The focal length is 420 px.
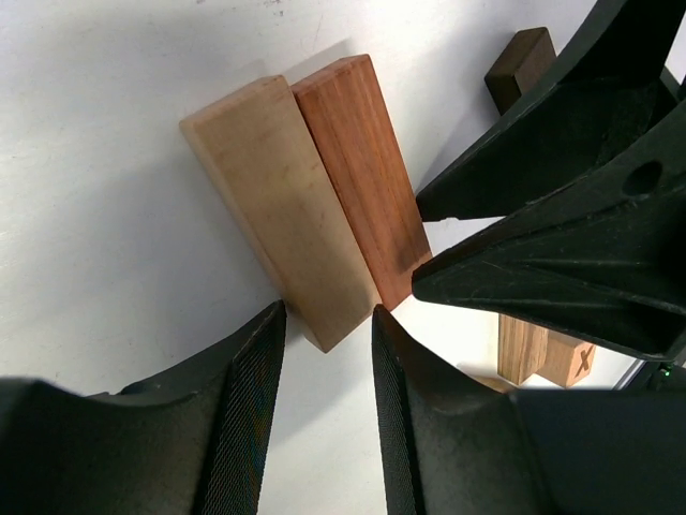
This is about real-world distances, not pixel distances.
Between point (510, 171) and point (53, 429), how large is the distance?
0.151m

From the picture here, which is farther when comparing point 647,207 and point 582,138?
point 582,138

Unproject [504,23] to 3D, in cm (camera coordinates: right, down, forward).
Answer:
(7.0, -10.2, 17.9)

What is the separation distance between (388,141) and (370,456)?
152mm

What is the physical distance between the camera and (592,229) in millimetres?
102

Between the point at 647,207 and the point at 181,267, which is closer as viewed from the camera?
the point at 647,207

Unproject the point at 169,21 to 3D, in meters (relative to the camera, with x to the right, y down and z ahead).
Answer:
(-0.045, -0.062, 0.108)

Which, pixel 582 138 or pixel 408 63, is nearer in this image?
pixel 582 138

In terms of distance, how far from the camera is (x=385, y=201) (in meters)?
0.148

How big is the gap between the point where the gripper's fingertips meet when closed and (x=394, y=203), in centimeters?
4.6

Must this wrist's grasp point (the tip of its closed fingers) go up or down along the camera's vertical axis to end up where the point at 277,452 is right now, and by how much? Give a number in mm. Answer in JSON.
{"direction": "down", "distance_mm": 60}

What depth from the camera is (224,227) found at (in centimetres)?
13.1

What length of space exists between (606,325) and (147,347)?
0.462 feet

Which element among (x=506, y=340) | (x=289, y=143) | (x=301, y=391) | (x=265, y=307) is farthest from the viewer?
(x=506, y=340)

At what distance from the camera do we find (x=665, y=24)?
10.9 cm

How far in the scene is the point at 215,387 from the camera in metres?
0.076

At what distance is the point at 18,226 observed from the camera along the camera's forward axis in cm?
10.1

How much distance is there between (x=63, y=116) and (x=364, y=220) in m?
0.090

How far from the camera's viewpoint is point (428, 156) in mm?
174

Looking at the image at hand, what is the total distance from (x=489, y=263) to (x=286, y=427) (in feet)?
0.341

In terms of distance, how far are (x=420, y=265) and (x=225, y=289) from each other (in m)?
0.068

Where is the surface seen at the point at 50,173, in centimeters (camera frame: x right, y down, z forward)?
(-7.1, -2.1, 10.2)

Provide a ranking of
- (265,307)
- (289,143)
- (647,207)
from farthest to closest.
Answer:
(265,307), (289,143), (647,207)

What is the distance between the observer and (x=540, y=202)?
0.116 meters

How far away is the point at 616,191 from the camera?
3.70 inches

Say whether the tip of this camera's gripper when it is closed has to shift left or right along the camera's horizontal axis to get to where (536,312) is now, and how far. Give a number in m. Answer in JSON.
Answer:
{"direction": "right", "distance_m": 0.069}

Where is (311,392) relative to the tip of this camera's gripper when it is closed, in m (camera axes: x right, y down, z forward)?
(-0.006, 0.036, 0.022)
